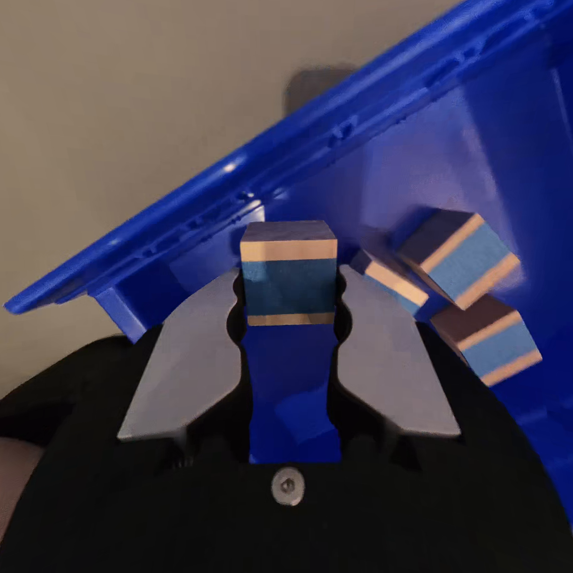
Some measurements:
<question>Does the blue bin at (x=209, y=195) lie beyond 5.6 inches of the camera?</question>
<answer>Nope</answer>
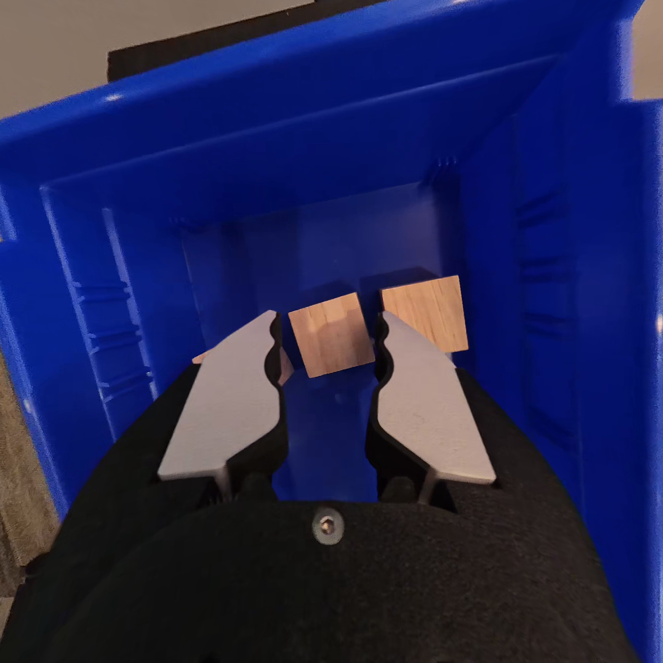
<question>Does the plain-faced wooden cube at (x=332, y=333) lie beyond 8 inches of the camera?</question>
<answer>Nope</answer>
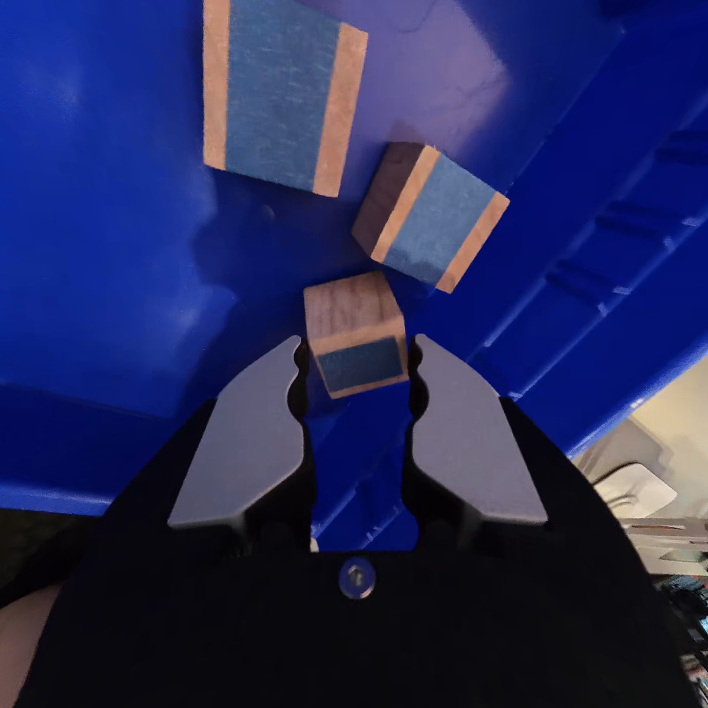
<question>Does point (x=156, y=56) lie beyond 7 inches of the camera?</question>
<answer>Nope</answer>
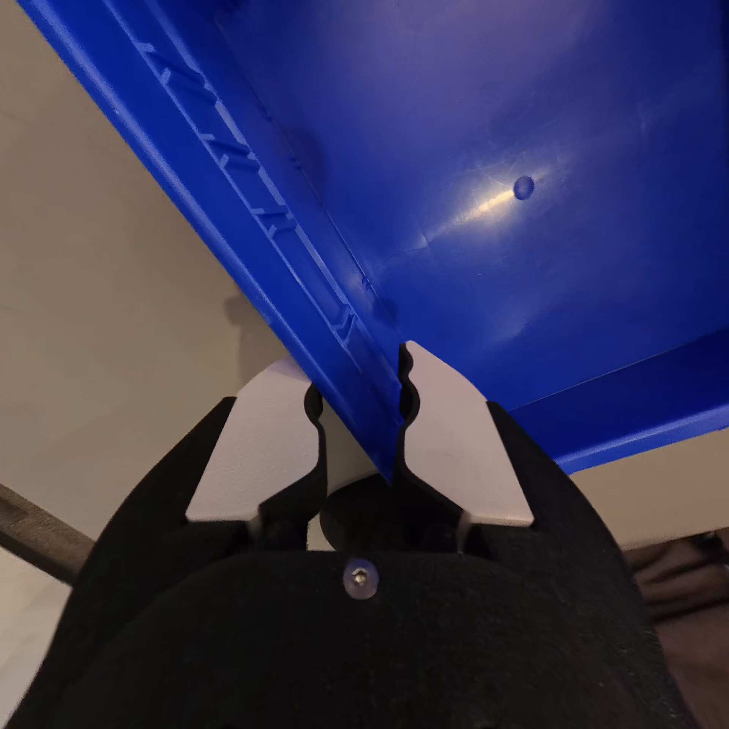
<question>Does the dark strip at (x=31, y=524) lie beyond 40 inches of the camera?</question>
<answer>Yep</answer>
